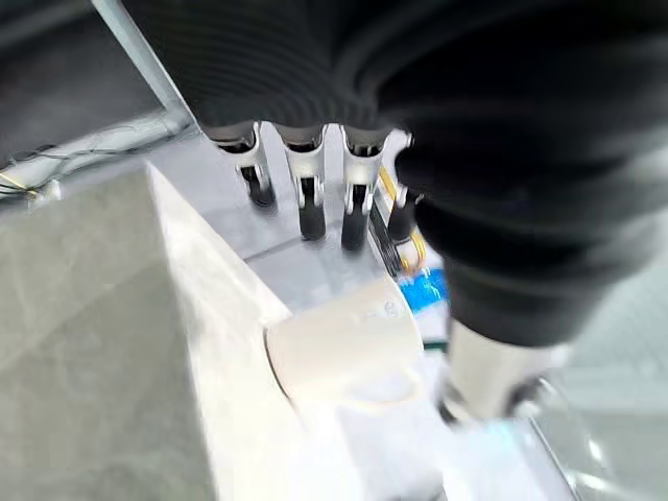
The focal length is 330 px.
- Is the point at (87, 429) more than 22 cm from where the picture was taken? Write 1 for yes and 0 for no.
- 0
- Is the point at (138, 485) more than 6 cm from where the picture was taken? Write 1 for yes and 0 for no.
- 1
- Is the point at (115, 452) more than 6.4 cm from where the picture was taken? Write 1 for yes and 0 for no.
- 1
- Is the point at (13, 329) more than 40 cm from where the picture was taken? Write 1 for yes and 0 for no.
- 0
